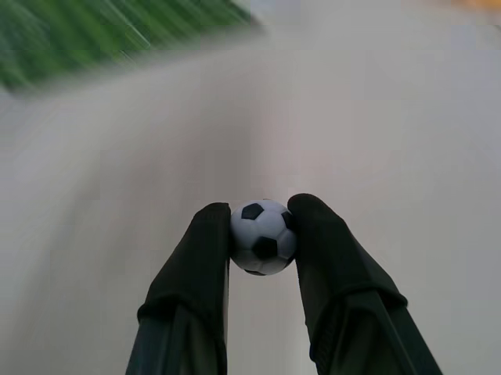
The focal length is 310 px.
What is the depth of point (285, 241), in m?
0.082
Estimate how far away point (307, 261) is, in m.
0.077
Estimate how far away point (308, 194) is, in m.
0.096
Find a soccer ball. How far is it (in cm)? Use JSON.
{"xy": [261, 226], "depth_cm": 8.2}
